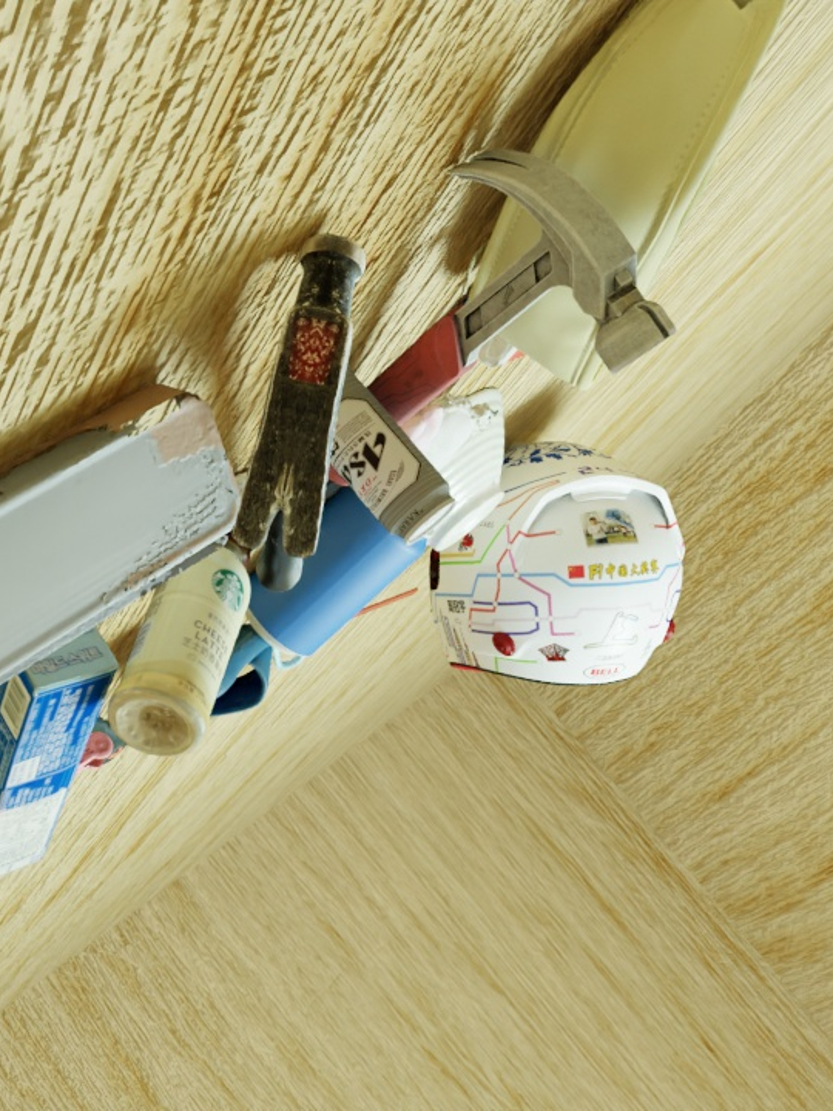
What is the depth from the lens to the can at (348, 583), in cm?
108.5
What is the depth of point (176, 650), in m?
0.805
